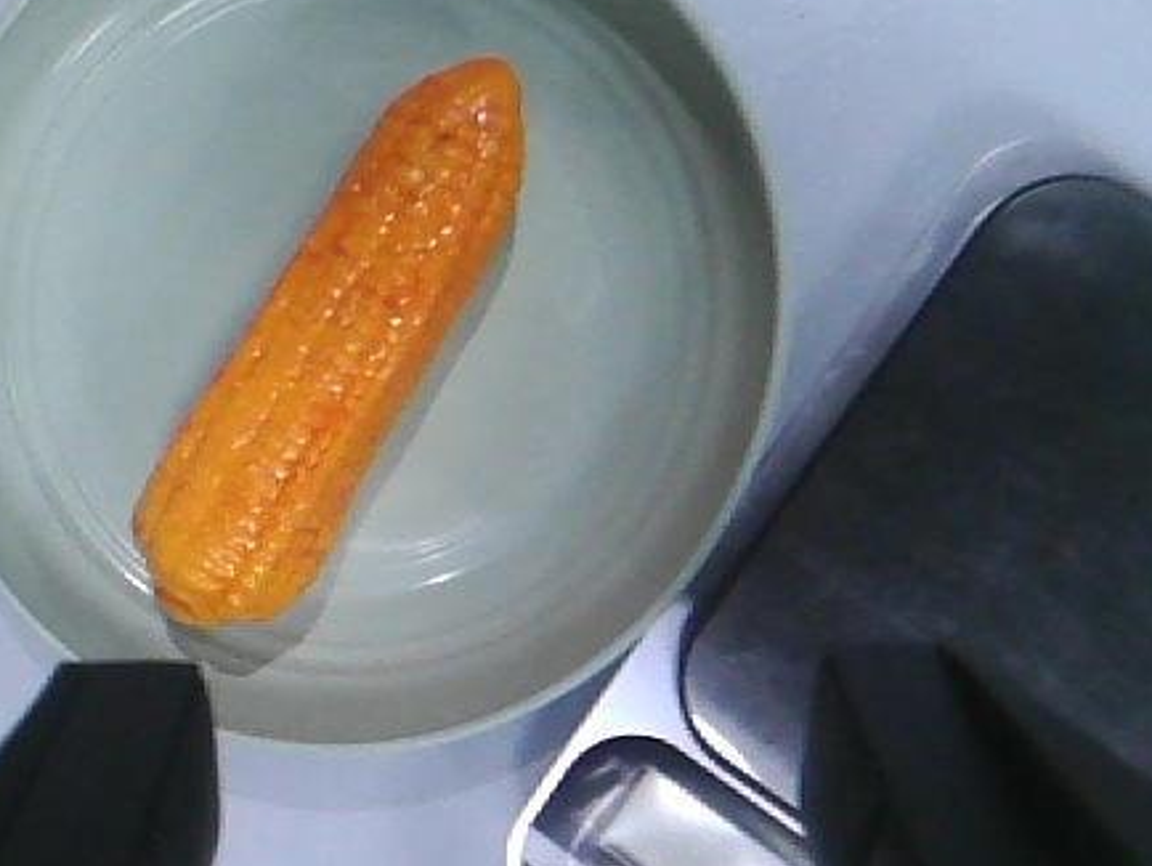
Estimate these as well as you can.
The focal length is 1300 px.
Would you mind estimating how wide the corn is? No need to be exact. Tell me briefly.
Side to side, the width of the corn is about 4 centimeters.
wondering how long the corn is
No need to be exact. Tell me briefly.
The actual length of the corn is close to 14 centimeters.
